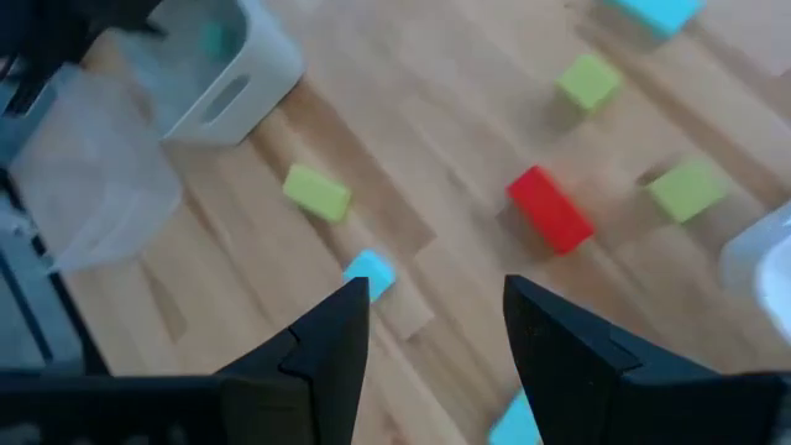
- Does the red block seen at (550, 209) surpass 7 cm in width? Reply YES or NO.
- NO
